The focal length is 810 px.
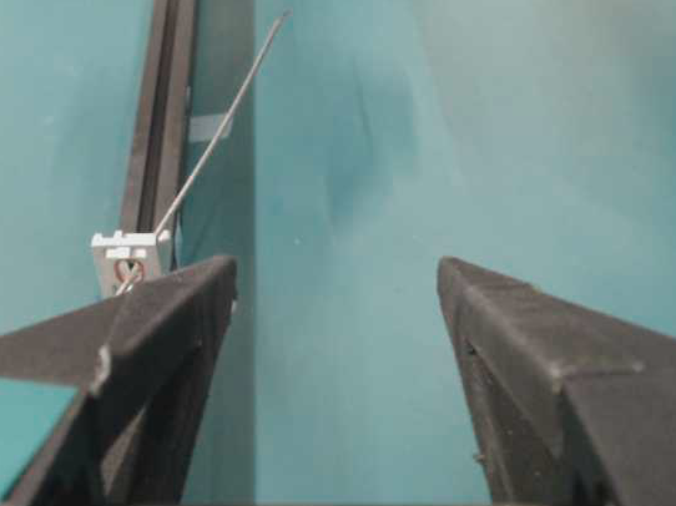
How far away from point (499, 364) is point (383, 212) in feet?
0.804

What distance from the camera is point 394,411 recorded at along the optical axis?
0.284m

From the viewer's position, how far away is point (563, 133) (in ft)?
1.294

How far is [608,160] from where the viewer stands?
383mm

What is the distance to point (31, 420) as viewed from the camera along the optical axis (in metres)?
0.073

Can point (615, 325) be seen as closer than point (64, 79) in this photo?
Yes

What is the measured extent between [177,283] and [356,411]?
170 mm

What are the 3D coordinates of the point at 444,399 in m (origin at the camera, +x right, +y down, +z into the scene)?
(0.038, 0.052, 0.288)

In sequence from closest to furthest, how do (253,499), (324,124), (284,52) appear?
1. (253,499)
2. (324,124)
3. (284,52)

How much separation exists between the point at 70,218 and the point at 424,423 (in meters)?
0.167

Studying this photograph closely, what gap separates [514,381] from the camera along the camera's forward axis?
0.329 ft

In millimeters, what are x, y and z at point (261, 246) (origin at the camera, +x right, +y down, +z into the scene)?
(-31, -3, 333)

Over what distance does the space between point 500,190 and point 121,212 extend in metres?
0.169

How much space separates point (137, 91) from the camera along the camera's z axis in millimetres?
396

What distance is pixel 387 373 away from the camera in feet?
0.966

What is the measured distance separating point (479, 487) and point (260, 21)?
28.6 cm

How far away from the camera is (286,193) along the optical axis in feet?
1.165

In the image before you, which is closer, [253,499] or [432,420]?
[253,499]

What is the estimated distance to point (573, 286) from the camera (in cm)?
32.8

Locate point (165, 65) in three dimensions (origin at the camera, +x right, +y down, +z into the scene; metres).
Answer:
(-0.076, -0.082, 0.355)

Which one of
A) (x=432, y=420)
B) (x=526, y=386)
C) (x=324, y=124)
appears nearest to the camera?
(x=526, y=386)

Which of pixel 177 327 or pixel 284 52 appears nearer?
pixel 177 327

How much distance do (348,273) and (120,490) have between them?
223 mm
